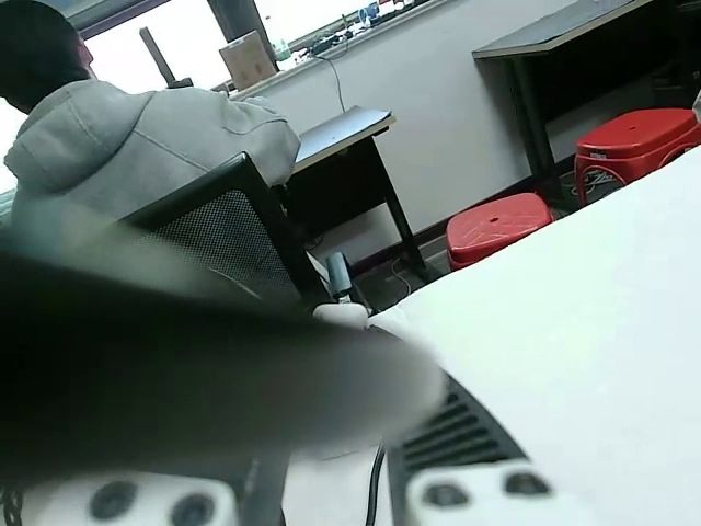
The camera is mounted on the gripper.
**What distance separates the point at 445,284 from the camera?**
485 millimeters

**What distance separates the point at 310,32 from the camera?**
1782 millimeters

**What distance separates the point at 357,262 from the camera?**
2006 millimeters

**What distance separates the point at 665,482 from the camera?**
246 millimeters

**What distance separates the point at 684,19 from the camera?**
1617 millimeters

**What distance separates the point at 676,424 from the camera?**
270 millimeters

